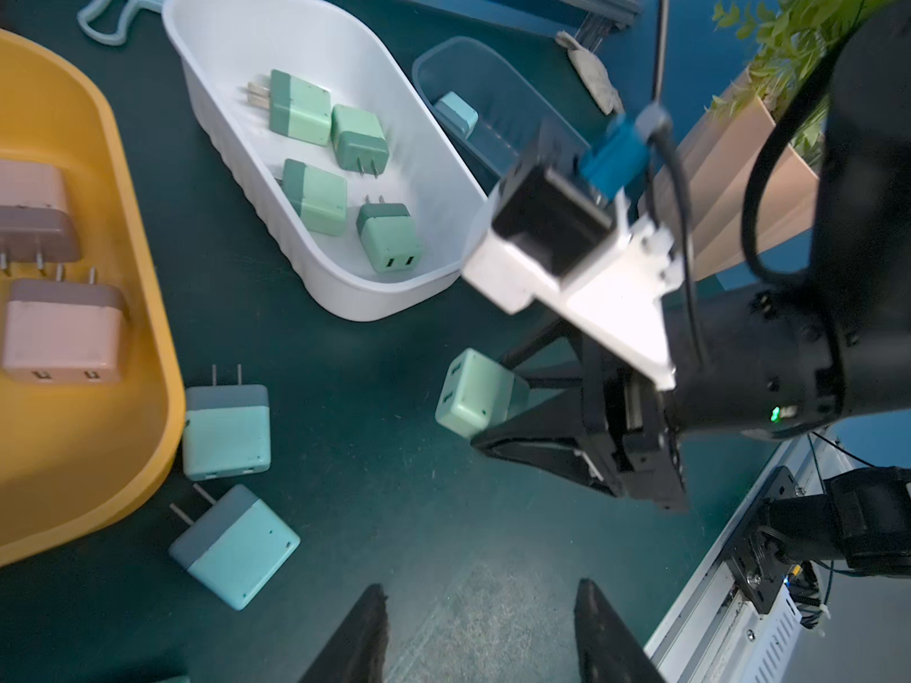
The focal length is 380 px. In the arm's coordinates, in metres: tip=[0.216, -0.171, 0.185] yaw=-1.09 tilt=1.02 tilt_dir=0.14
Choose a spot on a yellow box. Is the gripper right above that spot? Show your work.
Yellow box: at (57, 459)
Going straight down, the gripper lands at: (349, 574)
Offset right in the picture ≈ -0.147 m
Offset up in the picture ≈ 0.049 m
Picture right, in the arm's axes = (cos(yaw), sin(yaw)) = (cos(-1.09), sin(-1.09)) = (0.462, -0.887)
Picture up, in the arm's axes = (-sin(yaw), cos(yaw)) = (0.887, 0.462)
Move = offset right · picture right + offset up · picture up = -0.147 · (0.462, -0.887) + 0.049 · (0.887, 0.462) = (-0.024, 0.153) m
Target = tip + move = (0.216, -0.171) + (-0.024, 0.153) = (0.192, -0.018) m
Length of the move = √((-0.024)² + 0.153²) = 0.155 m
Lined up (within 0.02 m)? 0.155 ≥ 0.02, so no
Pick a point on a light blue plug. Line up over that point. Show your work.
Light blue plug: at (239, 542)
Going straight down, the gripper lands at: (349, 574)
Offset right in the picture ≈ -0.060 m
Offset up in the picture ≈ 0.014 m
Picture right, in the arm's axes = (cos(yaw), sin(yaw)) = (cos(-1.09), sin(-1.09)) = (0.462, -0.887)
Picture up, in the arm's axes = (-sin(yaw), cos(yaw)) = (0.887, 0.462)
Move = offset right · picture right + offset up · picture up = -0.060 · (0.462, -0.887) + 0.014 · (0.887, 0.462) = (-0.015, 0.060) m
Target = tip + move = (0.216, -0.171) + (-0.015, 0.060) = (0.201, -0.111) m
Length of the move = √((-0.015)² + 0.060²) = 0.062 m
Lined up before moving (within 0.02 m)? 0.062 ≥ 0.02, so no
